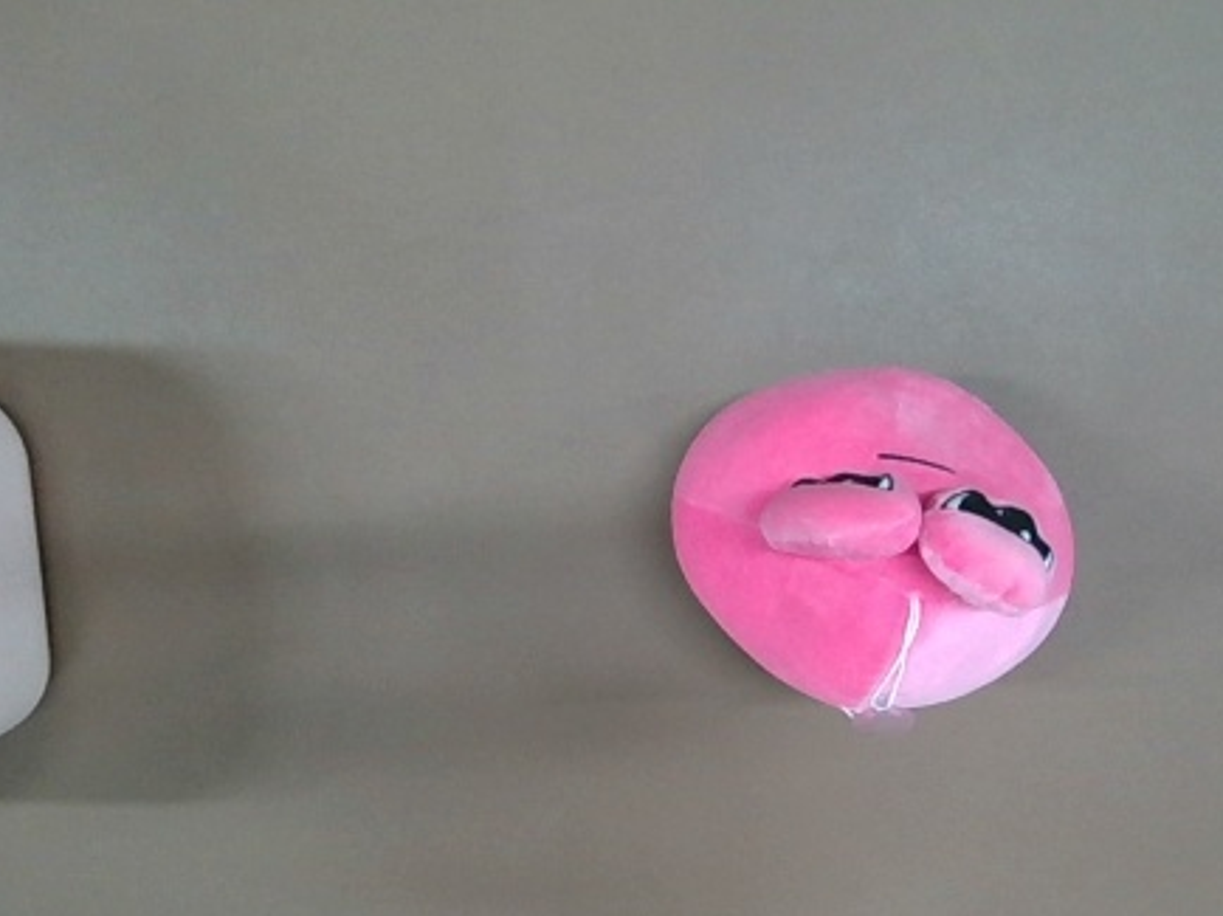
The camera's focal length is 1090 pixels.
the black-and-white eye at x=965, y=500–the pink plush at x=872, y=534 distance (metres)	0.048
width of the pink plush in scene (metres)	0.171
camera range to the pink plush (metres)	0.408
